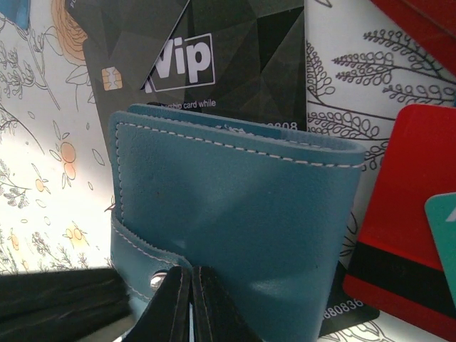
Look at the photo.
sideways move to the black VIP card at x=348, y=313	4.4 centimeters right.
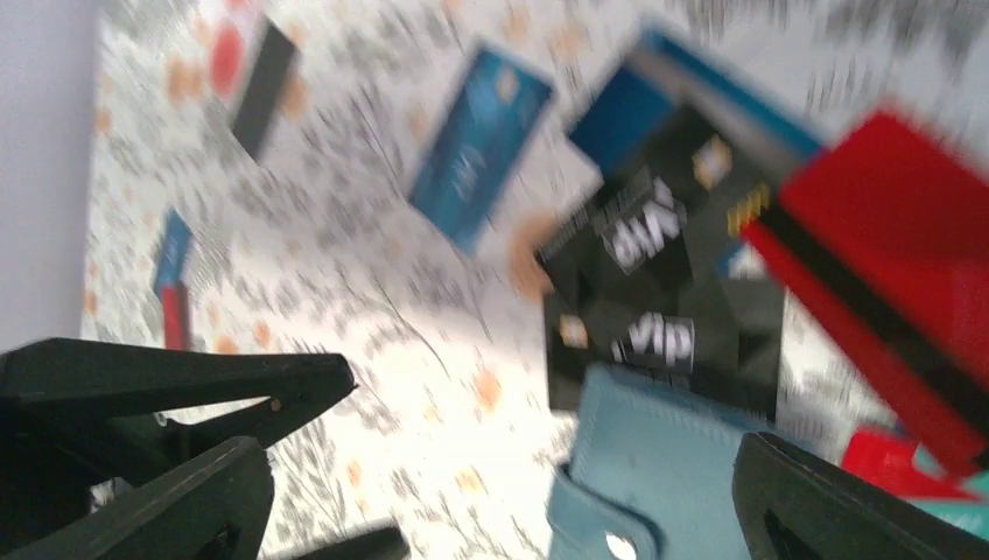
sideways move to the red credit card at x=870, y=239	10.1 centimeters right.
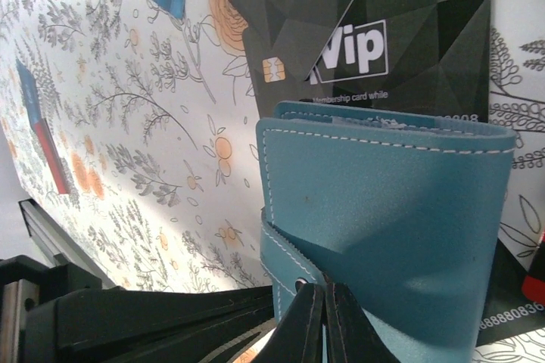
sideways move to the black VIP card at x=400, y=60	1.9 centimeters right.
